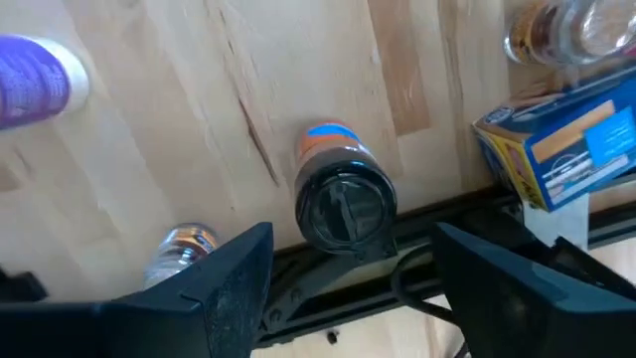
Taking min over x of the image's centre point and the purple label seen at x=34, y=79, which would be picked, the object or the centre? the object
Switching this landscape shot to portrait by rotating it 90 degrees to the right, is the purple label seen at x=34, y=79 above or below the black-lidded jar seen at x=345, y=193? above
